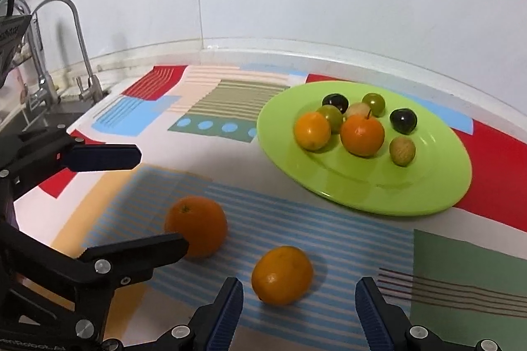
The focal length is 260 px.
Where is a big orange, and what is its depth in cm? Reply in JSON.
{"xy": [195, 231], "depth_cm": 13.7}
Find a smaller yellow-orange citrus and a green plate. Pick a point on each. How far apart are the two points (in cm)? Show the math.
Smaller yellow-orange citrus: at (281, 275), depth ≈ 12.8 cm
Green plate: at (419, 186), depth ≈ 19.6 cm
Difference across the image ≈ 12.3 cm
Depth difference = 19.6 - 12.8 = 6.8 cm
Distance = √(difference across the image² + depth difference²) = √(12.3² + 6.8²) = 14.1 cm
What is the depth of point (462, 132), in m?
0.272
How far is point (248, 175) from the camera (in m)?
0.206
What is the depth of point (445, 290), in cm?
15.0
